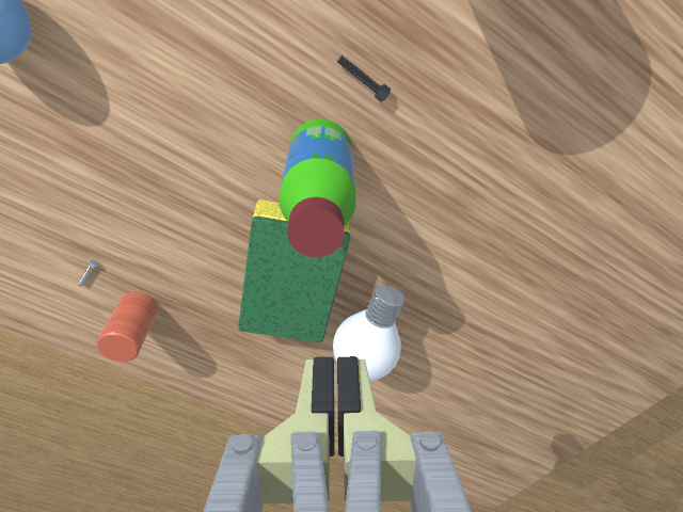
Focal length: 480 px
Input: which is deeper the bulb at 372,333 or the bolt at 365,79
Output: bulb
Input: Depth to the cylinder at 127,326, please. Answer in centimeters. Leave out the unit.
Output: 38.3
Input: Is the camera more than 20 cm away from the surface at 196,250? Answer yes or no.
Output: yes
